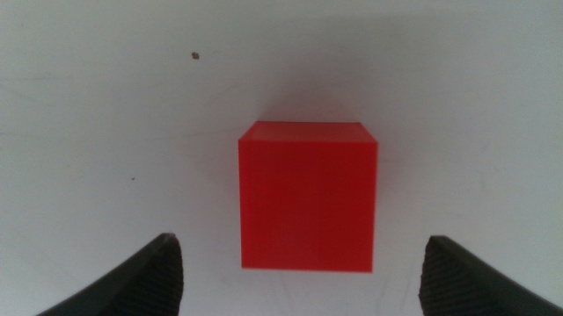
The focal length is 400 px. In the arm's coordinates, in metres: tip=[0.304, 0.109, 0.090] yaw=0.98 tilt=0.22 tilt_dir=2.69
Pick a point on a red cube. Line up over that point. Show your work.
Red cube: pixel (307, 195)
Going straight down, the gripper lands at: (299, 246)
Gap right in the picture ~ 0.003 m
Gap up in the picture ~ 0.019 m
Picture right, in the arm's axes = (cos(yaw), sin(yaw)) = (cos(0.98), sin(0.98)) = (0.557, 0.830)
Picture up, in the arm's axes = (-sin(yaw), cos(yaw)) = (-0.830, 0.557)
Move = gap right * picture right + gap up * picture up = 0.003 * (0.557, 0.830) + 0.019 * (-0.830, 0.557) = (-0.014, 0.013) m
Target = tip + move = (0.304, 0.109) + (-0.014, 0.013) = (0.290, 0.122) m
Length of the move = sqrt((-0.014)**2 + 0.013**2) = 0.019 m
Lined up before moving (within 0.02 m)? 0.019 < 0.02, so yes
